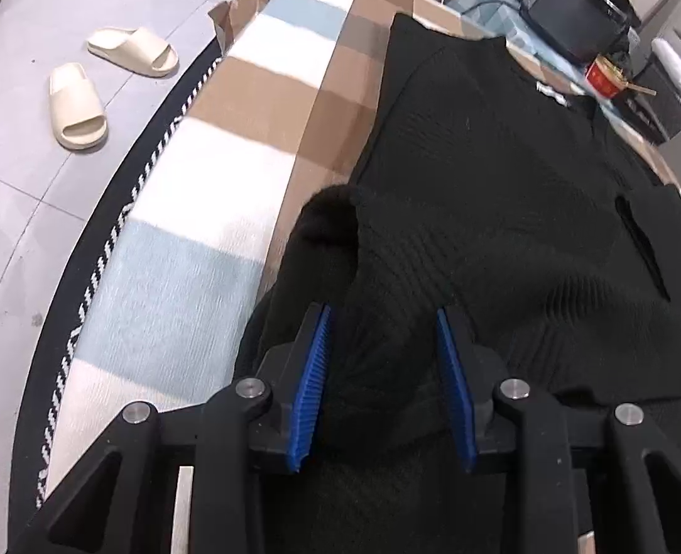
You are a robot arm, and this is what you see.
From the lens, pixel (620, 161) is about 40 cm away.
Judging by eye, pixel (472, 424) is 7 cm from the camera.
Pixel (267, 114) is at a depth of 23 cm.
Seen from the camera, pixel (548, 123) lies at a depth of 35 cm.
The depth of pixel (298, 416) is 8 cm.
Pixel (180, 59) lies at roughly 89 cm from the camera.
In this image, the depth of pixel (310, 274) is roughly 16 cm.
The 3D distance between pixel (267, 114) and pixel (180, 59) comes to 92 cm.
